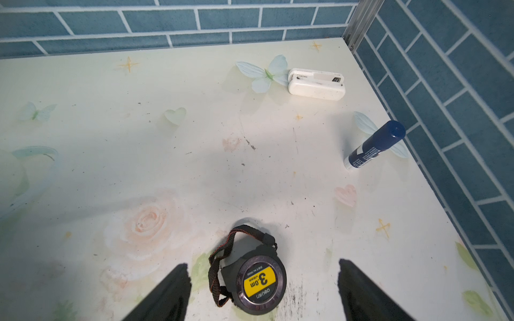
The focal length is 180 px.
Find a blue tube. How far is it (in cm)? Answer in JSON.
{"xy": [389, 134], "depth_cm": 22.0}
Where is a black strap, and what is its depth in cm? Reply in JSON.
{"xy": [218, 290], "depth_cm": 20.0}
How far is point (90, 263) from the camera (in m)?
0.210
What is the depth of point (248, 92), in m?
0.339
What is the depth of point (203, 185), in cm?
26.1
